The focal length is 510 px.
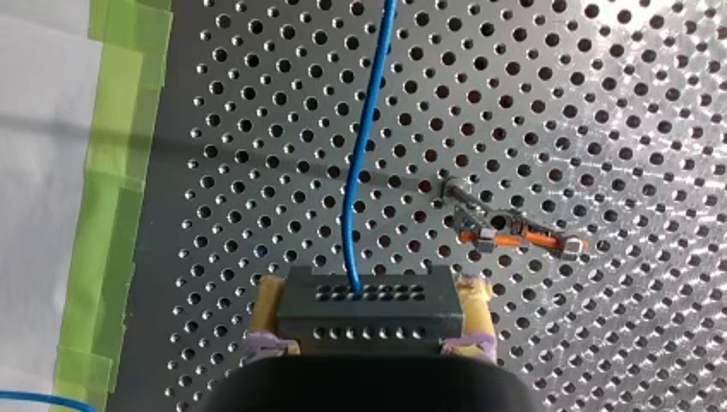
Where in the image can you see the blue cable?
[355, 167]

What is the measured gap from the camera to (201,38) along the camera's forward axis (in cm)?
32.1

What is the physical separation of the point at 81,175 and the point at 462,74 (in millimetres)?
255

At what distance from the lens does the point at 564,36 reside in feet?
1.03

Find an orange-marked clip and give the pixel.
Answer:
[510,234]

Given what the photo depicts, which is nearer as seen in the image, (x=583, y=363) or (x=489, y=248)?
(x=489, y=248)

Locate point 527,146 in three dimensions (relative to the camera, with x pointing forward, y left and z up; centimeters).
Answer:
(32.6, -10.2, 4.6)

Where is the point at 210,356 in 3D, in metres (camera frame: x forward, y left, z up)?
(0.356, 0.107, -0.093)

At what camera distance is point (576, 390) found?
1.159 ft

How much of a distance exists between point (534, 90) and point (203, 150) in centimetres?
21.2

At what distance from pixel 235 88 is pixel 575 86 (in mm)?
211

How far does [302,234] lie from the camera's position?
1.115ft

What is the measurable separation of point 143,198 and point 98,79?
7.8cm

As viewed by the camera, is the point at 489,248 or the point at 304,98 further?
the point at 304,98

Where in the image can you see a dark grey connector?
(369, 325)

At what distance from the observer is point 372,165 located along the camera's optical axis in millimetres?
331

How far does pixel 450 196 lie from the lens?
1.062ft

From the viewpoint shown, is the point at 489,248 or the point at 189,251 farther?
the point at 189,251

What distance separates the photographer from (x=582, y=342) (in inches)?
13.69

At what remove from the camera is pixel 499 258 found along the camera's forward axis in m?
0.35
